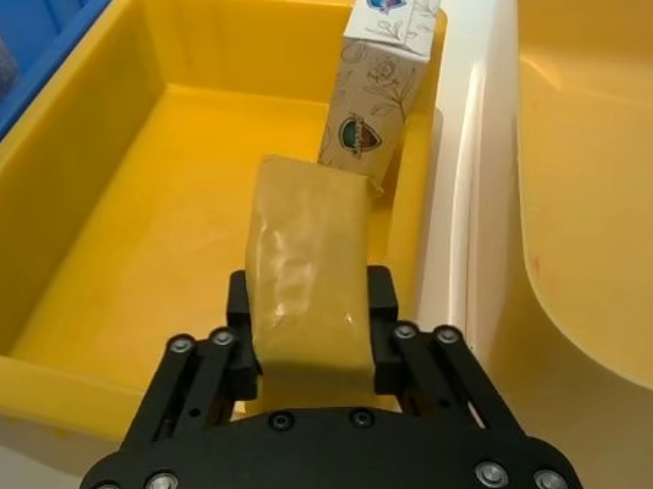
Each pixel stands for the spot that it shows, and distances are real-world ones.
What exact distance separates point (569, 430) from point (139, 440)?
11.9cm

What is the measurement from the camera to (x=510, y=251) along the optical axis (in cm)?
15.7

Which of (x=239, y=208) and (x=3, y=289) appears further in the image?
(x=239, y=208)

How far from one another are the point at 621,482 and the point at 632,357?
7.1cm

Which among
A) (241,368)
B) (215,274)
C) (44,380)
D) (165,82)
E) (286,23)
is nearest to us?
(241,368)

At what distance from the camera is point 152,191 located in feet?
0.982

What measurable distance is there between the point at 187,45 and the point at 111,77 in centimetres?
5.9

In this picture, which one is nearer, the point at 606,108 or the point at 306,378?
the point at 306,378

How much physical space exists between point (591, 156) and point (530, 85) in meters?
0.061

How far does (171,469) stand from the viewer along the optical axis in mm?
107

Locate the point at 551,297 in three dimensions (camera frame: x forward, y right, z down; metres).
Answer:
(0.263, 0.101, 0.024)

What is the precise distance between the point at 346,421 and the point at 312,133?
0.773ft

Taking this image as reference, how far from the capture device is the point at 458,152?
31.7cm

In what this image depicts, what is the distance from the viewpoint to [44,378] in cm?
16.7

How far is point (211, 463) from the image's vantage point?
0.108 metres

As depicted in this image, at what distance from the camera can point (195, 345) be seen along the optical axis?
0.150 meters

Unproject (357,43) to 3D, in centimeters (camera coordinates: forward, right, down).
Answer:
(18.7, 1.0, -6.7)

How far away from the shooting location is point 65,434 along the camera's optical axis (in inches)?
8.88

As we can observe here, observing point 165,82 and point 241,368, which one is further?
point 165,82

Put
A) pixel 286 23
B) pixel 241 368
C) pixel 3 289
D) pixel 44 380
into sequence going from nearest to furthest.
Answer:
pixel 241 368 < pixel 44 380 < pixel 3 289 < pixel 286 23

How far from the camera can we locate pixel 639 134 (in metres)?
0.324

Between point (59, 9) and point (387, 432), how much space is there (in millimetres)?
317

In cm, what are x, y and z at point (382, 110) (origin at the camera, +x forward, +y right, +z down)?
(20.5, 2.0, -4.9)
